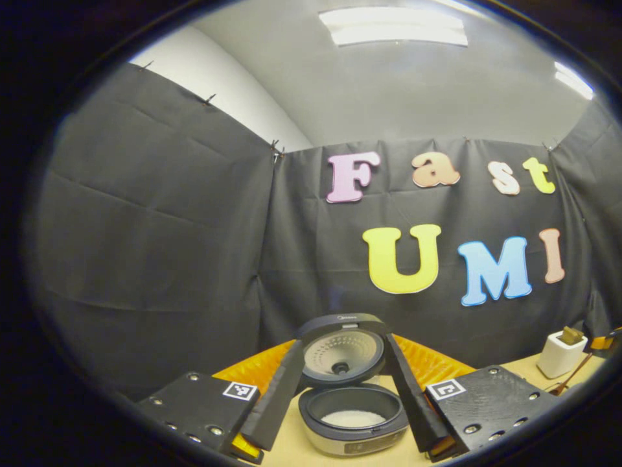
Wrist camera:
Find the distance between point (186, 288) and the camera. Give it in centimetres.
67.4 cm, roughly.
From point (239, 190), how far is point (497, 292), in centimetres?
134.6 cm
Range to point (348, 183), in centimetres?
The depth is 106.9 cm.
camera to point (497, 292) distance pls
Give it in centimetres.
That's 55.2 cm.
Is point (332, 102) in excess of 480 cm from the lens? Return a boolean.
false
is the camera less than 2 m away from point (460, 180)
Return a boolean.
true
